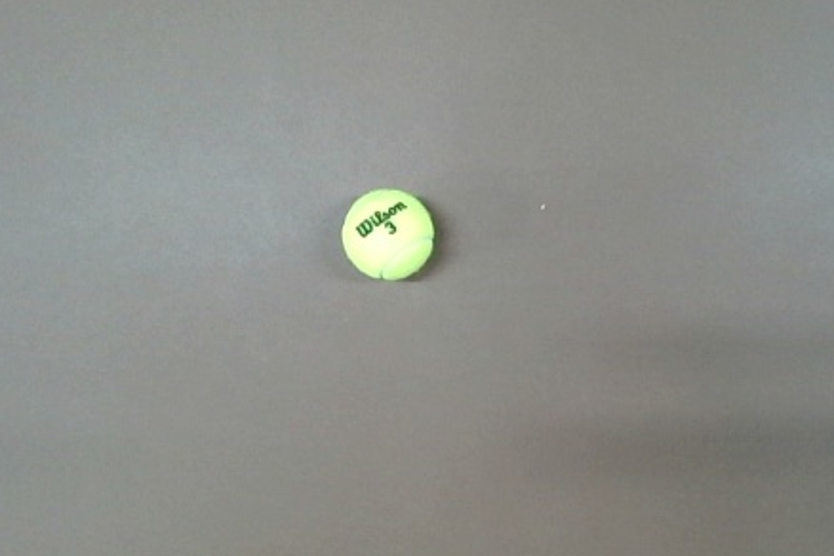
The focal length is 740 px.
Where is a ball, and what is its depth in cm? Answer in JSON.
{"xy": [389, 227], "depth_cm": 53.6}
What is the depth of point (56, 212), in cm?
59.7
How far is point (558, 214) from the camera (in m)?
0.592
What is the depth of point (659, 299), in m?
0.598
